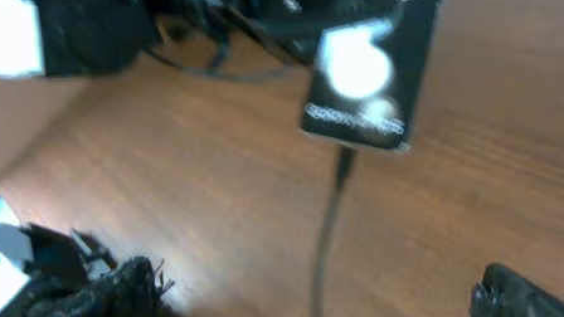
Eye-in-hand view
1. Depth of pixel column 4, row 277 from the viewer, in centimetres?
34.7 cm
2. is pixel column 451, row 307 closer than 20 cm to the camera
No
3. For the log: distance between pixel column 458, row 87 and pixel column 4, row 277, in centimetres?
48.2 cm
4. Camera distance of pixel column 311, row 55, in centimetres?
27.6 cm
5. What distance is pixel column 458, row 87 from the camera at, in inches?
18.6 in
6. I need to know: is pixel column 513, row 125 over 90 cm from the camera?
No
